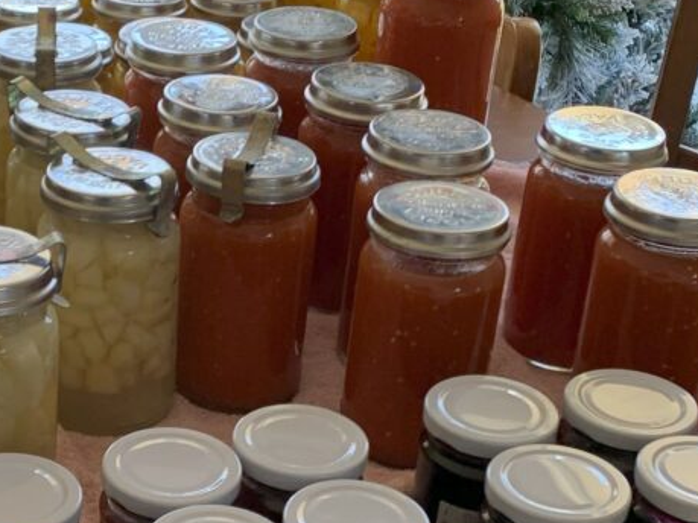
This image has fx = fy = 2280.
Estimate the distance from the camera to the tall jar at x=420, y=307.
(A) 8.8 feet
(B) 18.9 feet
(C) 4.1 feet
C
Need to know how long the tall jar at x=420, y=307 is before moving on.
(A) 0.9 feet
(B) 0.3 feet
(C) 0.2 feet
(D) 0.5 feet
D
